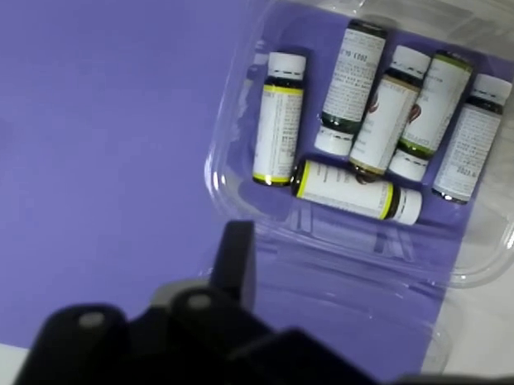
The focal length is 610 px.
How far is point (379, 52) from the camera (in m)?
0.352
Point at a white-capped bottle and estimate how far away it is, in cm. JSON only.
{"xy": [456, 180], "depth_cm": 36.9}
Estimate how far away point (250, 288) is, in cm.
13.8
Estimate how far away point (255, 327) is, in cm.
10.6
